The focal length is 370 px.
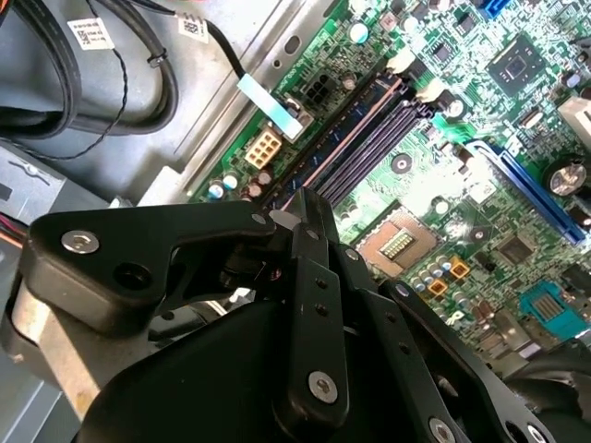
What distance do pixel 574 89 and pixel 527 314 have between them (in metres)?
0.15

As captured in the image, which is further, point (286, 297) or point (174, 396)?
point (286, 297)

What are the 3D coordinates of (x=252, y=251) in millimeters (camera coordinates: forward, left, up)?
(109, 12, -9)

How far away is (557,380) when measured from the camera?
206 millimetres

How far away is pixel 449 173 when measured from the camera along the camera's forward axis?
8.29 inches

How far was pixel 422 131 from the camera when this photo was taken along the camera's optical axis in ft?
0.65

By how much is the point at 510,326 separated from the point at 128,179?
27.1cm

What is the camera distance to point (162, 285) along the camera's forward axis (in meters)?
0.07

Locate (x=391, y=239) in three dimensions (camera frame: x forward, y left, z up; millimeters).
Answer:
(230, -61, -12)

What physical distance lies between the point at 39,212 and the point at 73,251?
0.12 m

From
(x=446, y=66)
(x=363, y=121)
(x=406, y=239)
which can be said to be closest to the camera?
(x=363, y=121)

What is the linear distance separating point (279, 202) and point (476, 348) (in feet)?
0.69

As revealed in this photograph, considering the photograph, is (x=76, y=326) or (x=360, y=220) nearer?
(x=76, y=326)

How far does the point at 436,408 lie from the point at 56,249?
7.6 centimetres

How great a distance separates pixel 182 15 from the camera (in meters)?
0.16

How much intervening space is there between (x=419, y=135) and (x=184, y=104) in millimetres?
130

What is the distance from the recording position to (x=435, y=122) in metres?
0.20

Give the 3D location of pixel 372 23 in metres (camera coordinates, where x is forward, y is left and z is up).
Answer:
(0.170, -0.037, 0.093)

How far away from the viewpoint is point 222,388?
6.3 centimetres

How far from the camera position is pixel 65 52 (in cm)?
15.4

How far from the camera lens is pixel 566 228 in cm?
22.0

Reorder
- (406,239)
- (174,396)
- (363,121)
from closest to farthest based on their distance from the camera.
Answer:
(174,396), (363,121), (406,239)

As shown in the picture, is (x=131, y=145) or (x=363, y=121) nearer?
(x=363, y=121)
